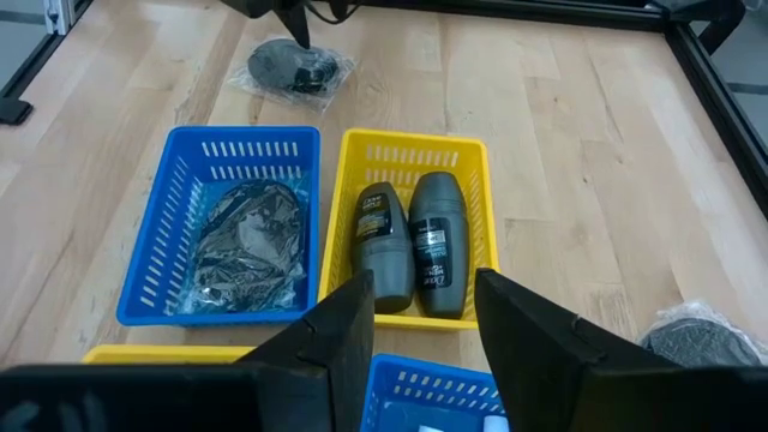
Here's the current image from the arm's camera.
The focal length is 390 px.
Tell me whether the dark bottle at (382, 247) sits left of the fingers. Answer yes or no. Yes.
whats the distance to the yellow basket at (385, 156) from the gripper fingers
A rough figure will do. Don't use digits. Twenty-two centimetres.
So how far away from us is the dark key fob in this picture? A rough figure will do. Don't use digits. Thirty-six centimetres.
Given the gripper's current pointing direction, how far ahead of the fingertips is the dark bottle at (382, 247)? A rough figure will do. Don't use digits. Fifteen centimetres.
